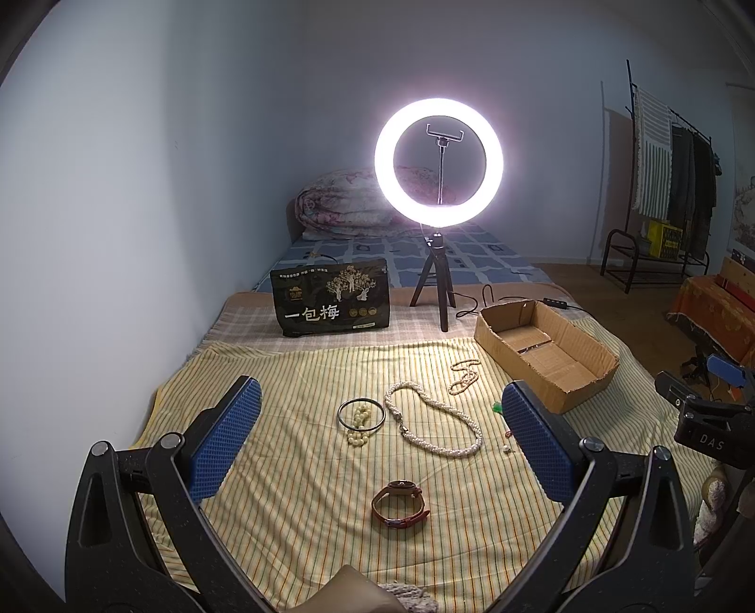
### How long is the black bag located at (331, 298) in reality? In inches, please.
~9.4 in

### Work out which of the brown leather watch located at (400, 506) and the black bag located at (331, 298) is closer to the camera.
the brown leather watch

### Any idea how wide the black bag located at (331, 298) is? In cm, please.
~14.2 cm

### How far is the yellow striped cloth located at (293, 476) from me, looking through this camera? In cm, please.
~30.6 cm

